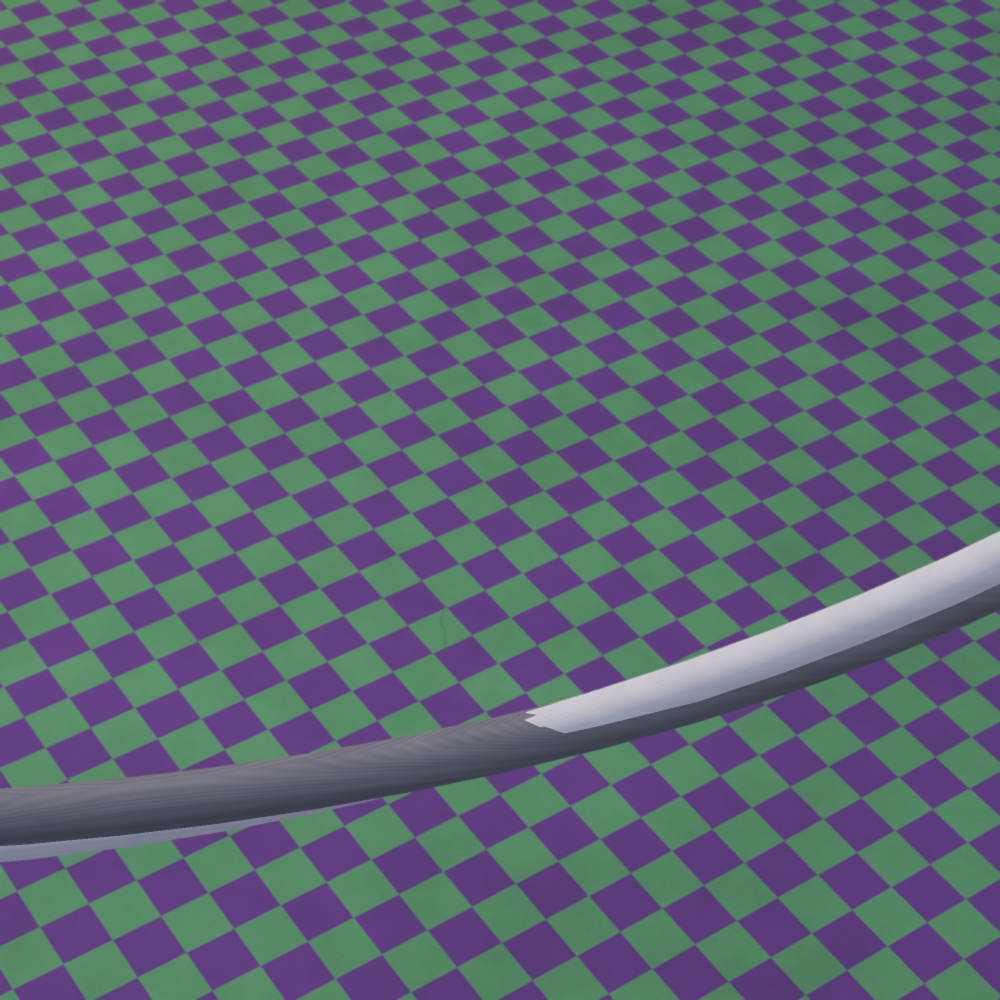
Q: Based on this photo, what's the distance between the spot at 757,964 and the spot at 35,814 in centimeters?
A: approx. 32.4 centimeters
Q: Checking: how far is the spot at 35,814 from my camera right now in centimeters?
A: approx. 46.2 centimeters
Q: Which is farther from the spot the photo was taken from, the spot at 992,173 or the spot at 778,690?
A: the spot at 992,173
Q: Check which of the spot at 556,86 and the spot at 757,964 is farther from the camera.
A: the spot at 556,86
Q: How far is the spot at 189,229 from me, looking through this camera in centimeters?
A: approx. 102.2 centimeters
